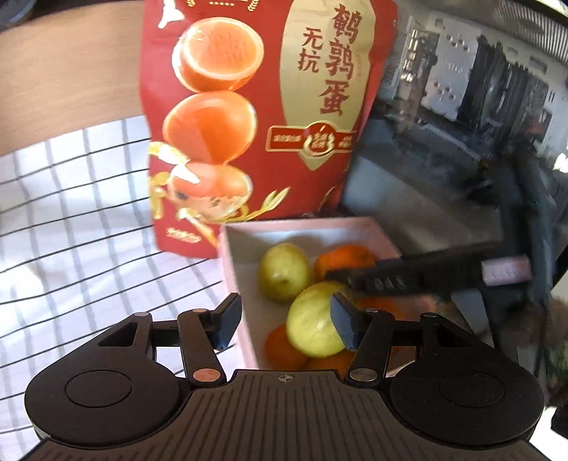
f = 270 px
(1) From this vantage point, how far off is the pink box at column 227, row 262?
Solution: The depth is 25 cm.
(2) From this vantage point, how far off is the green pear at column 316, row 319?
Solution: The depth is 19 cm.
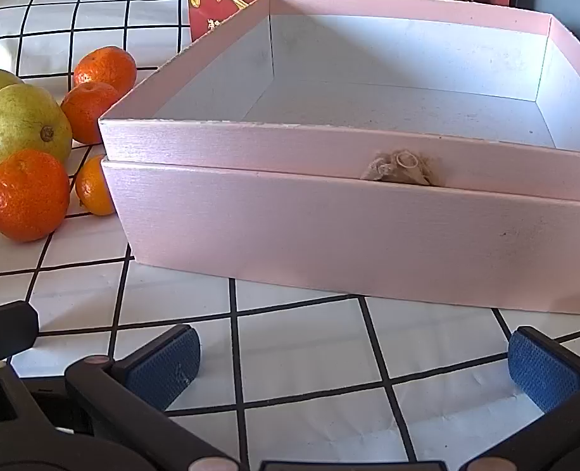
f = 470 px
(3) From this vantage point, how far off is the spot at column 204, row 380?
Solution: The depth is 15 cm.
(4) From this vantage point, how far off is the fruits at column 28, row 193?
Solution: The depth is 20 cm.
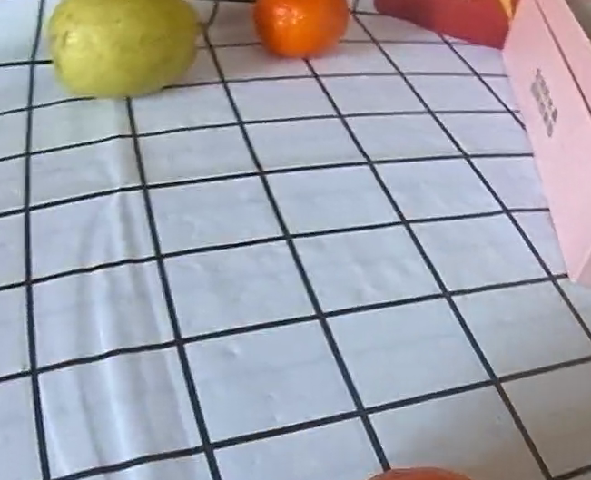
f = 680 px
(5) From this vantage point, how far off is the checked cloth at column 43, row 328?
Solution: The depth is 21 cm.
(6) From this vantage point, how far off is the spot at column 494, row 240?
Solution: The depth is 26 cm.
